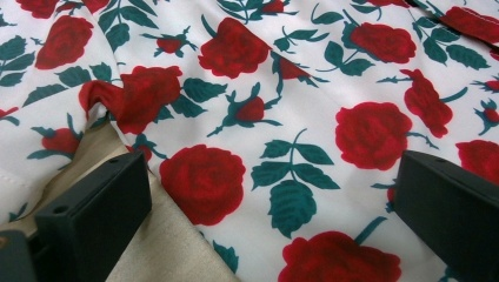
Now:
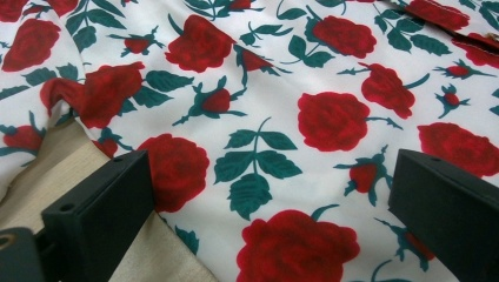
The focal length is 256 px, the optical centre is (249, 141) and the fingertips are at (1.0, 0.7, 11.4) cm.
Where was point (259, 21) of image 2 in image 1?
[293, 26]
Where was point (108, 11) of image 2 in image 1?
[141, 8]
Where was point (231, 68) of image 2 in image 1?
[265, 75]
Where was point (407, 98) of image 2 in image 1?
[444, 113]
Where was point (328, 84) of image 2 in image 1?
[368, 94]
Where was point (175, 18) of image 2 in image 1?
[209, 19]
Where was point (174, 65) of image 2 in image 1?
[207, 70]
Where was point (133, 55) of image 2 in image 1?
[166, 56]
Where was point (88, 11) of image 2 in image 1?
[121, 7]
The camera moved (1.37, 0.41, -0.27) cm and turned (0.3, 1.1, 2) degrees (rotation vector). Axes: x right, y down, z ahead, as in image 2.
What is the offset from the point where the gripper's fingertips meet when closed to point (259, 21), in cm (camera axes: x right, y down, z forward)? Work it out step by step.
Match in image 1: (293, 26)
Lens distortion: small
With the camera's turn undone = (293, 26) rotated by (-0.3, -1.1, -2) degrees = (284, 27)
Shift in x = 284 - 259 = 25 px
Pixels from centre = 284 - 249 = 35 px
Depth = (focal length × move right - pixels from centre × move ahead) / shift = (256 × 1.37 - 35 × (-0.27)) / 25 = (350.72 - (-9.45)) / 25 = 360.17 / 25 = 14.4 cm
Right of the camera = (x - centre x) × depth / focal length = (259 - 249) × 14.4 / 256 = 0.6 cm
Down from the camera = (y - centre y) × depth / focal length = (21 - 141) × 14.4 / 256 = -6.8 cm
Offset = (right, down, depth) - fingertips = (0.6, -6.8, 14.4) - (1.0, 0.7, 11.4) = (-0.4, -7.5, 3.0) cm
If I closed now, would that point be between the fingertips? no
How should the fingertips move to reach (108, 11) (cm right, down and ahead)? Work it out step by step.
Match in image 1: (141, 8)
Lens distortion: small
With the camera's turn undone = (141, 8) rotated by (-0.3, -1.1, -2) degrees = (131, 13)
Shift in x = 131 - 108 = 23 px
Pixels from centre = 131 - 249 = -118 px
Depth = (focal length × move right - pixels from centre × move ahead) / shift = (256 × 1.37 - (-118) × (-0.27)) / 23 = (350.72 - 31.86) / 23 = 318.86 / 23 = 13.9 cm
Right of the camera = (x - centre x) × depth / focal length = (108 - 249) × 13.9 / 256 = -7.7 cm
Down from the camera = (y - centre y) × depth / focal length = (11 - 141) × 13.9 / 256 = -7.1 cm
Offset = (right, down, depth) - fingertips = (-7.7, -7.1, 13.9) - (1.0, 0.7, 11.4) = (-8.7, -7.8, 2.5) cm
If I closed now, would that point be between the fingertips? no
